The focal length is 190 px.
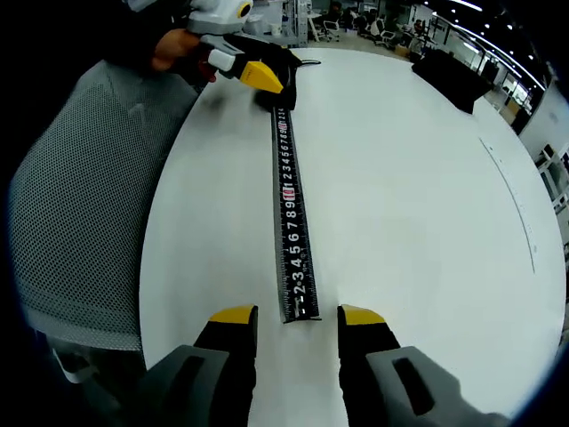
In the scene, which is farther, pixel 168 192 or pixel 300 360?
pixel 168 192

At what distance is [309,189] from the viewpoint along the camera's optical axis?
17.5 cm

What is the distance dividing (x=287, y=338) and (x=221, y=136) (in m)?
0.235

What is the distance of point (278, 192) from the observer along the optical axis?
16.3 cm

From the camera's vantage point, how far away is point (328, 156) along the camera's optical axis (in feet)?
0.631

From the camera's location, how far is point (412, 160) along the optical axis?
190 millimetres

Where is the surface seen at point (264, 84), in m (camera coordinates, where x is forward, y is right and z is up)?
(0.173, -0.031, 0.151)

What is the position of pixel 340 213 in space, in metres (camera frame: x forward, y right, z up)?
(0.163, 0.043, 0.004)

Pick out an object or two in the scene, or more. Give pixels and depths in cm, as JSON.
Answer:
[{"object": "end hook", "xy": [300, 317], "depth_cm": 11.9}]

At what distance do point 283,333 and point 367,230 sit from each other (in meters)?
0.110

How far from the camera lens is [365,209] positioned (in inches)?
6.46

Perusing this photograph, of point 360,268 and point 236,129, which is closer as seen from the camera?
point 360,268

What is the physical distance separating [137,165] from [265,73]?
19.9cm

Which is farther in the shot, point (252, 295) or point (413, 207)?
point (413, 207)

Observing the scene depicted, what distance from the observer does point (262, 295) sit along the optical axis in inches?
5.38

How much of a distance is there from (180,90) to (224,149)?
21.1 centimetres

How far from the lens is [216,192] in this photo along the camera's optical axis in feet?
0.586

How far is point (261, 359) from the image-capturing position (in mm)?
114
